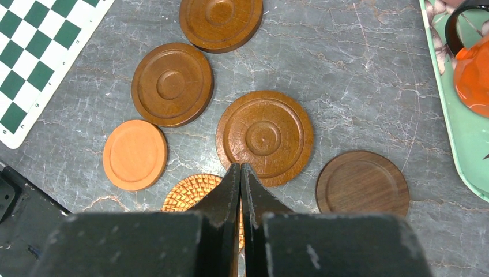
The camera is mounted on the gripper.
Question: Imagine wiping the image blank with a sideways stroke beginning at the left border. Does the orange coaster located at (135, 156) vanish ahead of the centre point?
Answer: Yes.

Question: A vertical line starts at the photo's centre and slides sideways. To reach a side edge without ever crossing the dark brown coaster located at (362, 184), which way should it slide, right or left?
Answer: Left.

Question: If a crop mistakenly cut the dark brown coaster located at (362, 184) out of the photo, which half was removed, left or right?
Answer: Right.

